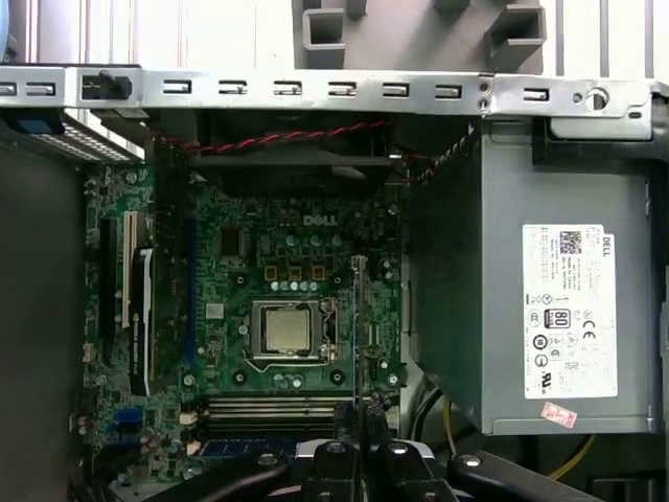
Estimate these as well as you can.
(1) Which would the camera see as farther away: pixel x=366, y=99 or pixel x=382, y=259?
Solution: pixel x=382, y=259
(2) Estimate how far from the lens pixel x=355, y=108 is. I need it in millimetres. Just the number.
Solution: 169
(3) I want to know how far pixel x=266, y=228 is from the camera. I need it in millimetres. Just the number.
Solution: 323
(4) i need the depth for pixel x=666, y=221
I need it in millimetres. Just the number.
Solution: 180
(5) between pixel x=333, y=182 and pixel x=299, y=265 which is further from camera
Solution: pixel x=299, y=265
(6) How much distance lies between pixel x=333, y=182 and pixel x=266, y=228, point to point? I need it in millimetres. Just the number.
Solution: 101
(7) If you measured straight from pixel x=666, y=221 to pixel x=382, y=259 with a ruler, what would you get? I need it in millimetres. Just the number.
Solution: 182
